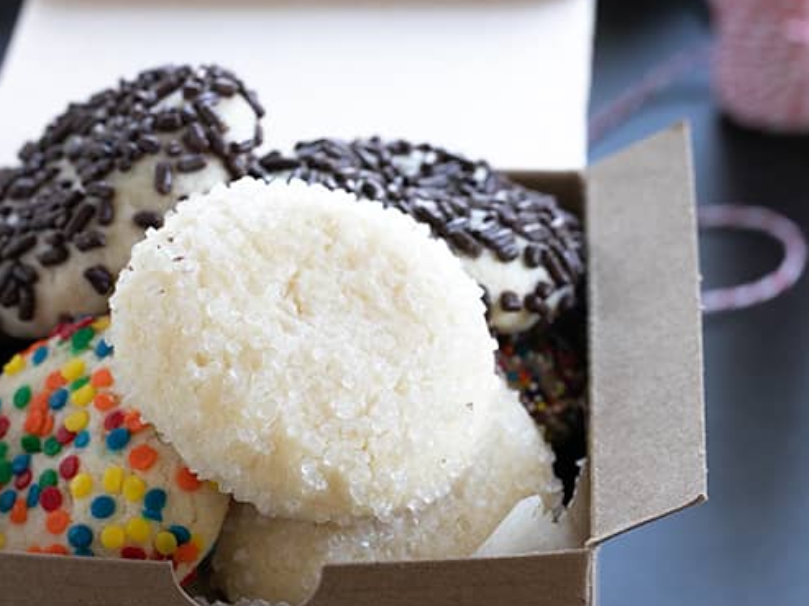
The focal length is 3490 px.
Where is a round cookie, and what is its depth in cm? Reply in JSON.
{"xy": [306, 350], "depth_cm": 49.3}
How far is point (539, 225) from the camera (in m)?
0.554
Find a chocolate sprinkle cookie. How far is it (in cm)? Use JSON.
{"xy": [461, 217], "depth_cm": 54.7}
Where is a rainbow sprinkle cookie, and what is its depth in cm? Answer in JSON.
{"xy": [71, 465], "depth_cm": 51.5}
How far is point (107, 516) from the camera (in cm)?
50.8
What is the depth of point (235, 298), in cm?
49.5
